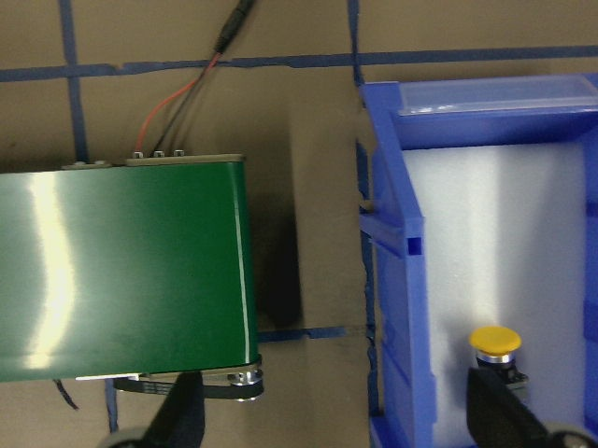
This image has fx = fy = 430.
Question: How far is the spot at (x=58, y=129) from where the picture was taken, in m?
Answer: It's 0.363 m away.

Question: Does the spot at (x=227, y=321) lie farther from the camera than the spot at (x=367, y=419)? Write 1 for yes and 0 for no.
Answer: 0

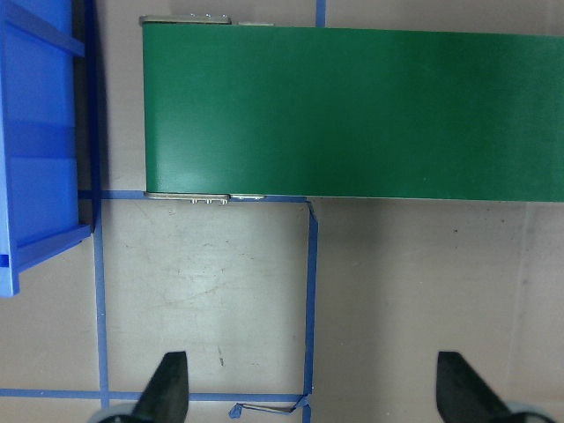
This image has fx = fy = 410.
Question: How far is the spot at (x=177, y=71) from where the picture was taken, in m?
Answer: It's 0.366 m away.

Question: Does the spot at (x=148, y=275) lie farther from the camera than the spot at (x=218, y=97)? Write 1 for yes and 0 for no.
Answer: 1

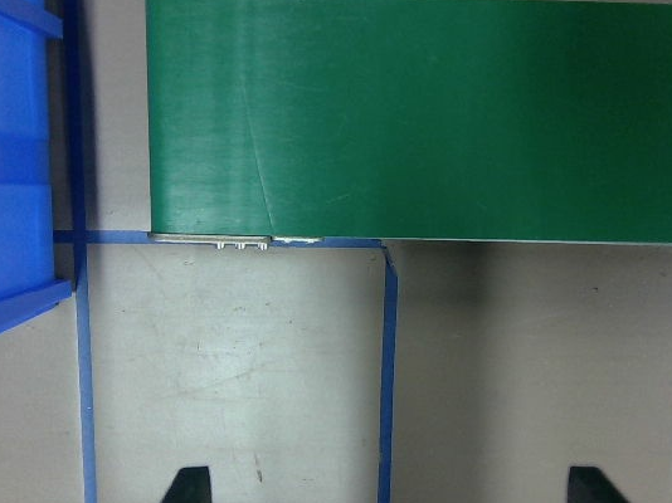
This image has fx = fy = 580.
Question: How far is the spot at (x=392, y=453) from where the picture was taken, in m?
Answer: It's 0.471 m away.

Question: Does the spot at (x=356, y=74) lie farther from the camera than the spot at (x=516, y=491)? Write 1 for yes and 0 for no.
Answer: 0

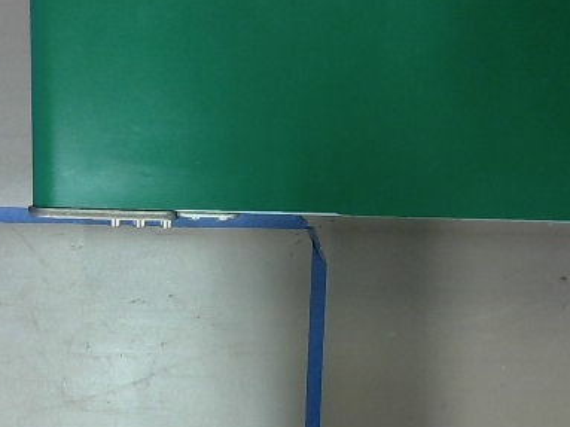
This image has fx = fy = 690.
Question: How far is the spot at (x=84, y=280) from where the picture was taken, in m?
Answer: It's 0.447 m away.

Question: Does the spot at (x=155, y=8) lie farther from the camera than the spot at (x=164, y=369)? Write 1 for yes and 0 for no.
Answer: 0

